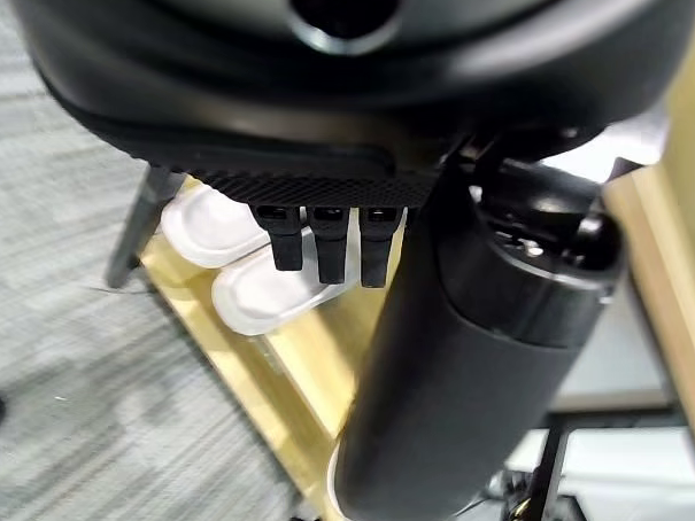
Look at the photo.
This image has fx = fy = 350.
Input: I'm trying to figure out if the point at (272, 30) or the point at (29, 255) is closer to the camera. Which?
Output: point at (272, 30)
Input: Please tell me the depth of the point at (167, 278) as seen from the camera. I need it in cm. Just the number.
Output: 51.7
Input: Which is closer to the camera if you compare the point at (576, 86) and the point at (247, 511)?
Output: point at (576, 86)
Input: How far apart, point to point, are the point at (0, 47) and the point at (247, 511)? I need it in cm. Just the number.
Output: 83.6
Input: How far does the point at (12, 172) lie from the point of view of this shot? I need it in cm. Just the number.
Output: 53.2
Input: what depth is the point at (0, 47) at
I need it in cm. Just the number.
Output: 56.6
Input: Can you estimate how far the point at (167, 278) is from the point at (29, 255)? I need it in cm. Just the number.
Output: 19.3
